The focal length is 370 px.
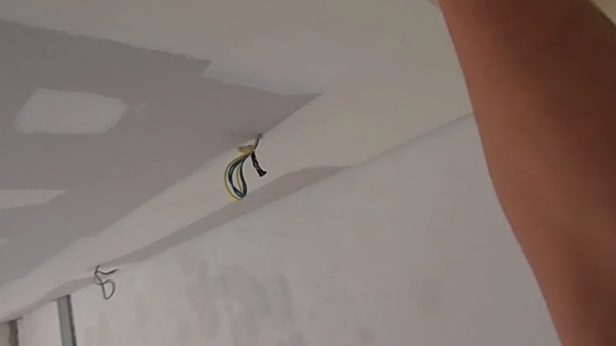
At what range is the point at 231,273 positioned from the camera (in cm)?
136.9

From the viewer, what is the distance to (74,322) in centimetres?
221.3

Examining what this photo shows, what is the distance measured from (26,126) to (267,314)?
1090 mm

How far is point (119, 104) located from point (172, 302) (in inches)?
57.42

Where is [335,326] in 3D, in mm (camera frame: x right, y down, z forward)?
(78, 456, 1120)

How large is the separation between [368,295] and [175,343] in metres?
1.061

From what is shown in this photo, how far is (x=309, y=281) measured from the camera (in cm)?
117.6

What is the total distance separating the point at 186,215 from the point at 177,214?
0.034 m

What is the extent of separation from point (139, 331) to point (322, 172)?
4.722 ft

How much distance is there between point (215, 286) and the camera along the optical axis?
56.21 inches

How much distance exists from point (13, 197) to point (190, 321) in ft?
3.925

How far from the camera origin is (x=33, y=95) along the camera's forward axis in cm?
31.1

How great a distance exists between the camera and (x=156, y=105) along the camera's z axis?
1.324 ft

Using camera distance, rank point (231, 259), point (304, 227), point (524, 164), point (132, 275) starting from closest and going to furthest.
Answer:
point (524, 164) → point (304, 227) → point (231, 259) → point (132, 275)

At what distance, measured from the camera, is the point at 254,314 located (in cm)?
131.4

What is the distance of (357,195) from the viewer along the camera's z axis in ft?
3.525

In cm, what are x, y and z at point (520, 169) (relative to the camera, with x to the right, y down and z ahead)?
(10.4, -0.2, 19.5)

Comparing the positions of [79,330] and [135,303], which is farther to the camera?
[79,330]

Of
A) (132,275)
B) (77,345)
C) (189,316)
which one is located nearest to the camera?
(189,316)

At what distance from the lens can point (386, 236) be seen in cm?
106.5

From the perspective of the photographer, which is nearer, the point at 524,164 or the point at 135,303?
the point at 524,164

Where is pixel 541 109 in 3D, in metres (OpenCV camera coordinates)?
(0.104, -0.029, 0.177)

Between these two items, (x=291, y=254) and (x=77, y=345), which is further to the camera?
(x=77, y=345)
